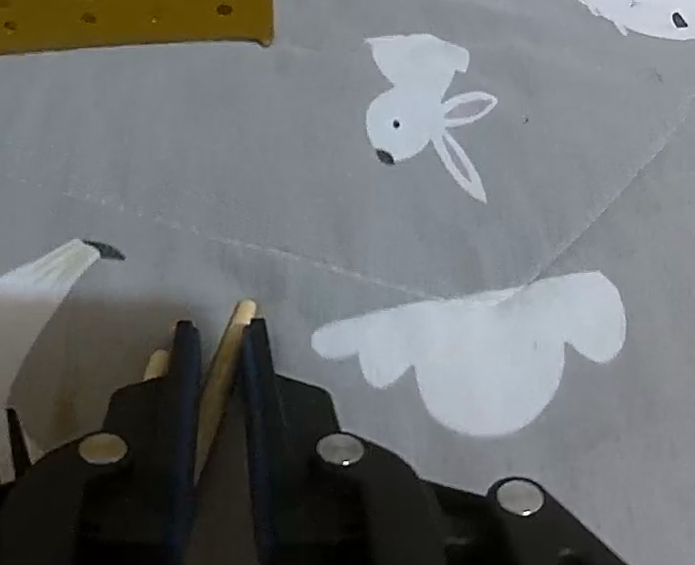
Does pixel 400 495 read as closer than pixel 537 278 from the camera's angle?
Yes

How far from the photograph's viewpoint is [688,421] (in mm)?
129

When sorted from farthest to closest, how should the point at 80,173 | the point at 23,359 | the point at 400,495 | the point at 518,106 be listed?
1. the point at 518,106
2. the point at 80,173
3. the point at 23,359
4. the point at 400,495

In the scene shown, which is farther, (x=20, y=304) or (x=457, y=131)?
(x=457, y=131)

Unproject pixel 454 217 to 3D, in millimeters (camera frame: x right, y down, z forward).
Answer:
(28, -16, 151)

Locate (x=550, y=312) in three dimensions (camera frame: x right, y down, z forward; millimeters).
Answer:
(51, 9, 141)

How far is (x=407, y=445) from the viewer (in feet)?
0.40

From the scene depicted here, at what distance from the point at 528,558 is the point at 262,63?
0.15 metres

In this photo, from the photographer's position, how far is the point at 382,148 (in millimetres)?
158

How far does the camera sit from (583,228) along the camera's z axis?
153 mm

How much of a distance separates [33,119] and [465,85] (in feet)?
0.44

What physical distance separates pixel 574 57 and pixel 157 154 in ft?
0.48

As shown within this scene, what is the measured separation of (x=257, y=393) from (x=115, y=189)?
0.257 ft

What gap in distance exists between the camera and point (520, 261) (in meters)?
0.15

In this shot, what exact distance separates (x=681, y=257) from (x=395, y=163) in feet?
0.30

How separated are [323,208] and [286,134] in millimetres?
27

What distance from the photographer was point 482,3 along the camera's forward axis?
0.20m

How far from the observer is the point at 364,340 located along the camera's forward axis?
0.436 ft

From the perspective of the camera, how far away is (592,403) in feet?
0.43

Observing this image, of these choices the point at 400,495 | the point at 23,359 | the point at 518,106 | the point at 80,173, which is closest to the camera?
the point at 400,495

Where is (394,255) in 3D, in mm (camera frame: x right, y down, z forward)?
(11, -6, 143)

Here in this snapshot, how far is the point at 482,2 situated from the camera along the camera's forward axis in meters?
0.20

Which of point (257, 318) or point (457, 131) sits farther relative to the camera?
point (457, 131)
